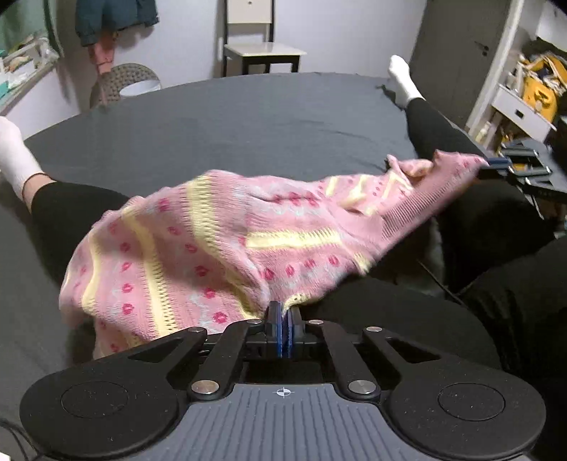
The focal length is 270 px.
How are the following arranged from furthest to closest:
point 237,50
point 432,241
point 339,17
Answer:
point 339,17
point 237,50
point 432,241

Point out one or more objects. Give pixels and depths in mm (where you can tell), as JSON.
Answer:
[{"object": "pink knit sweater", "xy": [227, 241]}, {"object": "dark grey bed sheet", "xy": [230, 119], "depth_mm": 571}, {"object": "chair", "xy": [259, 51], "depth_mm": 1408}]

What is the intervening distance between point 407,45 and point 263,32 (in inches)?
68.79

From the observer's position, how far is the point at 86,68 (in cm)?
116.4

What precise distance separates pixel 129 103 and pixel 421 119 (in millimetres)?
837

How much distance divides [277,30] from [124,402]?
7.516ft

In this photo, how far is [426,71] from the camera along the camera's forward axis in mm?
2424

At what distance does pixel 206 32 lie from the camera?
1.501m

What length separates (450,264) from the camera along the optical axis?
0.366m

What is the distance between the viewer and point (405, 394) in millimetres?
54

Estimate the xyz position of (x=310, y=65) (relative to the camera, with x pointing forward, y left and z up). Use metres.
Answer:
(2.053, -0.234, 1.460)

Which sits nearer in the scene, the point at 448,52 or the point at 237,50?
the point at 237,50

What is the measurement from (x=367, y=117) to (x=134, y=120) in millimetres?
618

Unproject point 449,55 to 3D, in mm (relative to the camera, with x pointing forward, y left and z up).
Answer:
(2059, -1794, 1939)

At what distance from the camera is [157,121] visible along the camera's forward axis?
1.835 ft

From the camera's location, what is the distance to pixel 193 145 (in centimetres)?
48.7

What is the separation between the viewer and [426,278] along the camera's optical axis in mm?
340

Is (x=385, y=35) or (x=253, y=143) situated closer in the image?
(x=253, y=143)
